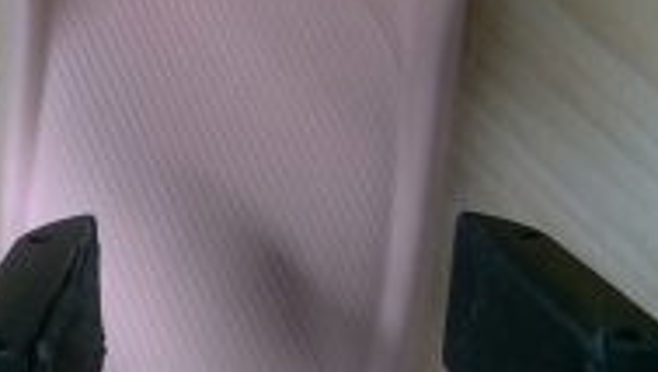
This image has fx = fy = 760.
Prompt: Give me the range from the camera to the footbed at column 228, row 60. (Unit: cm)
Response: Roughly 14 centimetres from the viewpoint.

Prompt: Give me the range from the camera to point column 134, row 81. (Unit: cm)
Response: Maybe 14 centimetres.

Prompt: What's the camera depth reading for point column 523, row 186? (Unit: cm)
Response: Depth: 18 centimetres.

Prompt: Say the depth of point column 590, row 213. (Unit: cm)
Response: 18 centimetres or so.

